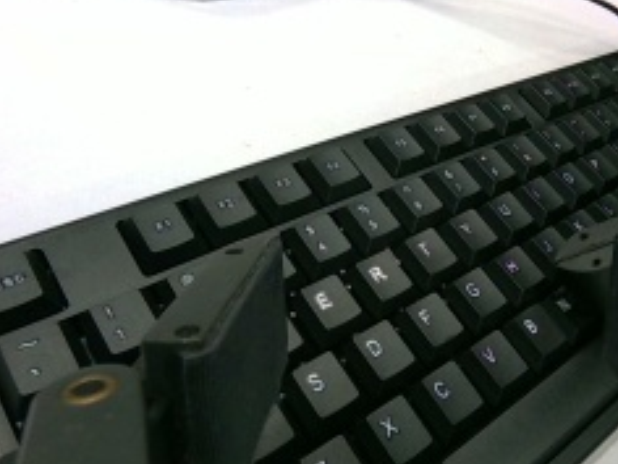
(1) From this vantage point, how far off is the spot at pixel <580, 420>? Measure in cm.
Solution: The spot at pixel <580, 420> is at a depth of 15.0 cm.
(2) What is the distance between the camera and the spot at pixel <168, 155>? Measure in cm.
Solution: The range from the camera to the spot at pixel <168, 155> is 20.9 cm.
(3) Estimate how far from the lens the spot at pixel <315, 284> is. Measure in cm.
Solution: Along the camera's viewing axis, the spot at pixel <315, 284> is 16.0 cm out.
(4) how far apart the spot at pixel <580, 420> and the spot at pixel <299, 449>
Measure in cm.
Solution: A straight line from the spot at pixel <580, 420> to the spot at pixel <299, 449> would be 7.9 cm long.
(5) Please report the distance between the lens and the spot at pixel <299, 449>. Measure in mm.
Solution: Relative to the camera, the spot at pixel <299, 449> sits at a depth of 137 mm.
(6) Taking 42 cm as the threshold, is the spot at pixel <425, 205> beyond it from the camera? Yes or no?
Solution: No.
